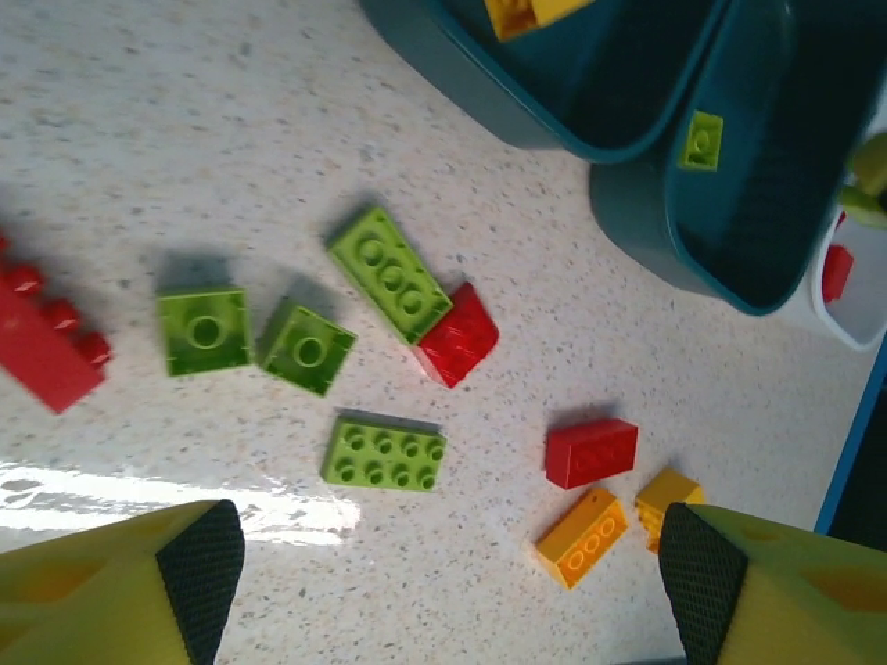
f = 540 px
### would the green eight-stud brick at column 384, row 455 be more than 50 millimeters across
no

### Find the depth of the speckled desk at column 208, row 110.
212 millimeters

